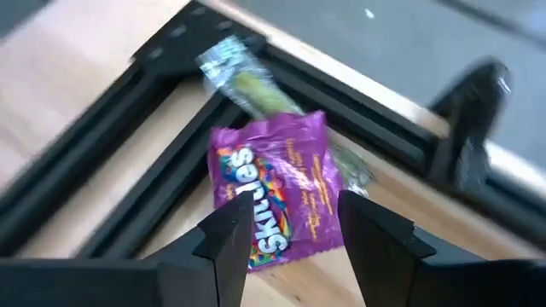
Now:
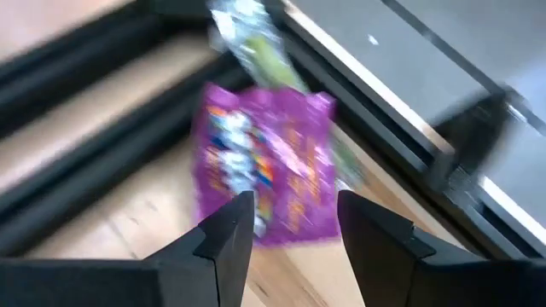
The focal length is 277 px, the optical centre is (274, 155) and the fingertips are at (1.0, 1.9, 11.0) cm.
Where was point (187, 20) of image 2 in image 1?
[181, 76]
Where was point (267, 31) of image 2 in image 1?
[251, 66]
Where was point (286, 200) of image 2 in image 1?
[301, 214]
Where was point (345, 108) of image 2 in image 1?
[342, 118]
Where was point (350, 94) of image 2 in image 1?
[342, 104]
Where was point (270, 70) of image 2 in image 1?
[263, 101]
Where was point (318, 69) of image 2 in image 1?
[307, 87]
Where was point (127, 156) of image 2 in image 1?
[157, 205]
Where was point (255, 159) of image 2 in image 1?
[265, 185]
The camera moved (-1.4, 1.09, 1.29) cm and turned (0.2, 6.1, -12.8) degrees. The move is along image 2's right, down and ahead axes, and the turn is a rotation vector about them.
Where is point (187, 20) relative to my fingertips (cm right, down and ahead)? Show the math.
In image 1: (181, 76)
Lens distortion: small
Corrected for the turn = (181, 76) rotated by (-0.2, -6.1, 12.8) degrees = (168, 51)
Shift in y = 51 - 20 = 31 px
Pixels from centre = 51 - 155 = -104 px
Depth = (focal length · move down - pixels from centre · move ahead) / shift = (277 · 1.09 - (-104) · 1.29) / 31 = (301.93 - (-134.16)) / 31 = 436.09 / 31 = 14.1 cm
Right of the camera = (x - centre x) · depth / focal length = (187 - 274) · 14.1 / 277 = -4.4 cm
Down from the camera = (y - centre y) · depth / focal length = (20 - 155) · 14.1 / 277 = -6.9 cm
From the fingertips = (right, down, depth) - fingertips = (-4.4, -6.9, 14.1) - (1.0, 1.9, 11.0) = (-5.4, -8.8, 3.1) cm
Between the fingers? no
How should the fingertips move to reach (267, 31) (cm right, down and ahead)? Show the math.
In image 1: (251, 66)
Lens distortion: small
Corrected for the turn = (251, 66) rotated by (-0.2, -6.1, 12.8) degrees = (242, 60)
Shift in y = 60 - 31 = 29 px
Pixels from centre = 60 - 155 = -95 px
Depth = (focal length · move down - pixels from centre · move ahead) / shift = (277 · 1.09 - (-95) · 1.29) / 29 = (301.93 - (-122.55)) / 29 = 424.48 / 29 = 14.6 cm
Right of the camera = (x - centre x) · depth / focal length = (267 - 274) · 14.6 / 277 = -0.4 cm
Down from the camera = (y - centre y) · depth / focal length = (31 - 155) · 14.6 / 277 = -6.5 cm
From the fingertips = (right, down, depth) - fingertips = (-0.4, -6.5, 14.6) - (1.0, 1.9, 11.0) = (-1.4, -8.4, 3.6) cm
Between the fingers? no
